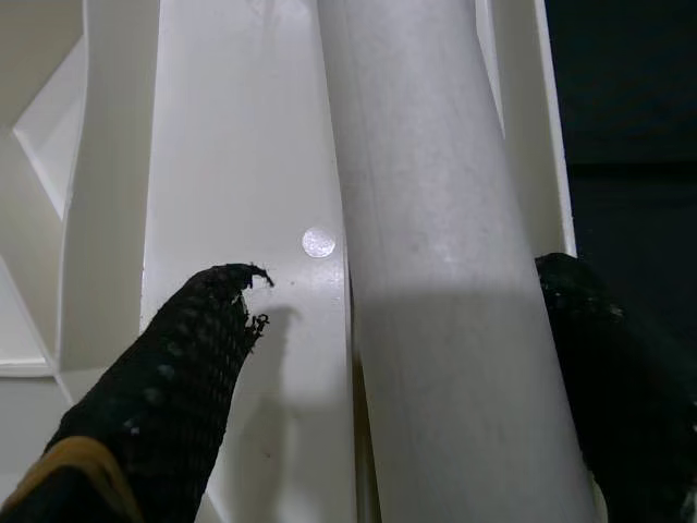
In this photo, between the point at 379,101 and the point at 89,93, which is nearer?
the point at 379,101

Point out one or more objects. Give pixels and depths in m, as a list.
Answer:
- leg (435, 219): 0.079 m

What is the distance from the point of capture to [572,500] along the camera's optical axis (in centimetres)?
6.6

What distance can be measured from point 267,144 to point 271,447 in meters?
0.11

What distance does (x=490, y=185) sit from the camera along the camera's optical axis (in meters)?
0.08

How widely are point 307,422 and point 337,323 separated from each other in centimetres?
3.4

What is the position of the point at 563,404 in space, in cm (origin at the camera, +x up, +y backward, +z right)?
(-2.5, -7.3, 3.6)

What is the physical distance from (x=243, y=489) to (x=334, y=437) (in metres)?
0.04

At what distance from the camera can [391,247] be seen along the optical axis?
3.17 inches

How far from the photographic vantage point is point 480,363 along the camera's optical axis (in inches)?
2.79

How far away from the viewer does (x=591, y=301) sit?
73 millimetres

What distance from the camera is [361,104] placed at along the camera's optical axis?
8.8cm

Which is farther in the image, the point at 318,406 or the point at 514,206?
the point at 318,406

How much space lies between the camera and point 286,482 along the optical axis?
141mm

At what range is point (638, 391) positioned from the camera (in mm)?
63

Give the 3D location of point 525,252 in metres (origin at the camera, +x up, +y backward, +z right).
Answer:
(0.001, -0.081, 0.033)

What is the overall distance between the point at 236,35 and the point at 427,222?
16.2 centimetres
